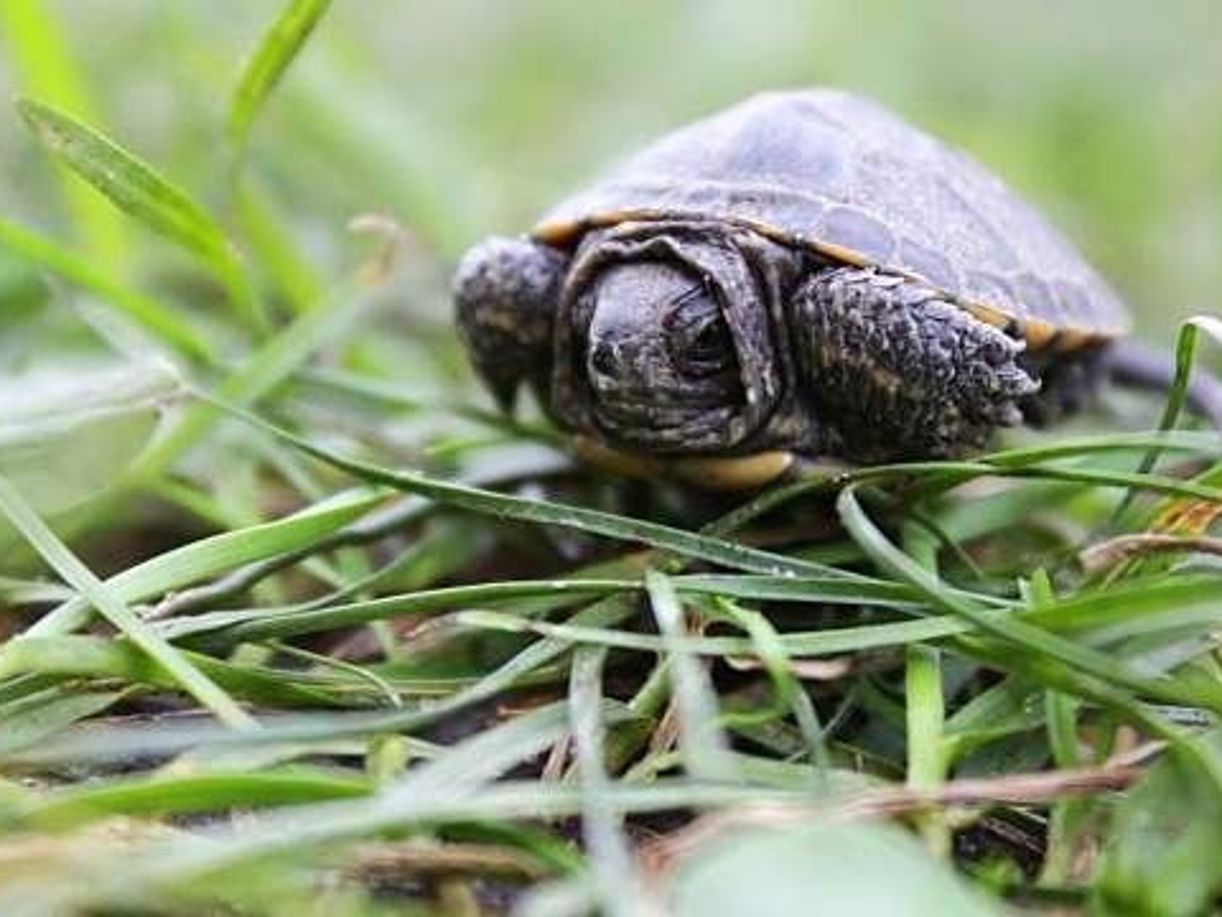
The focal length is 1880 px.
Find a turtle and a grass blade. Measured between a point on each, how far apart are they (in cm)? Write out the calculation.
Turtle: at (790, 304), depth: about 9.4 cm
Grass blade: at (103, 594), depth: about 7.9 cm
Difference in the image plane: about 3.3 cm
Depth difference = 9.4 - 7.9 = 1.5 cm
Distance = sqrt(difference in the image plane^2 + depth difference^2) = sqrt(3.3^2 + 1.5^2) = 3.6 cm
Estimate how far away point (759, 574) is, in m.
0.083
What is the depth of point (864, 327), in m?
0.090
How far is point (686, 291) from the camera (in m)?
0.092
